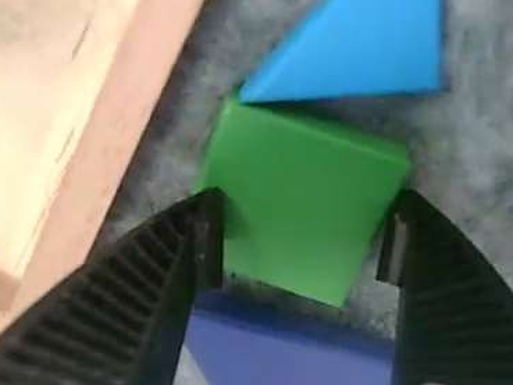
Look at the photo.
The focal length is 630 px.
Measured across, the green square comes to 1.4 inches.
